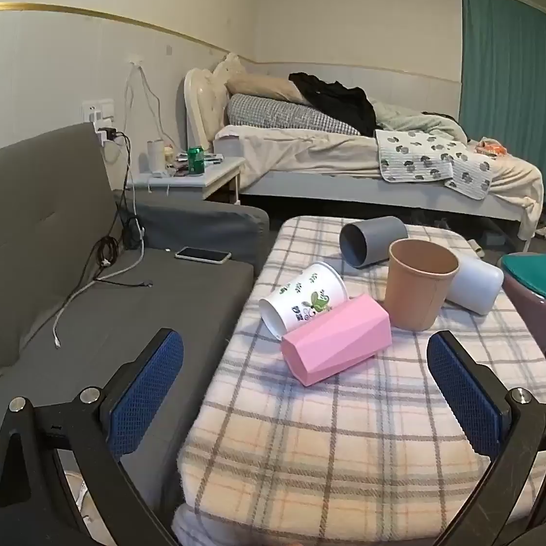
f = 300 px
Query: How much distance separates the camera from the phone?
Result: 0.874m
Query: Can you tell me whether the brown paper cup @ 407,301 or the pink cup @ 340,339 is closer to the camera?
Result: the pink cup
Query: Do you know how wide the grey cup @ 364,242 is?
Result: 0.069m
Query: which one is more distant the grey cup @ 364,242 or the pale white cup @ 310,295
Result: the grey cup
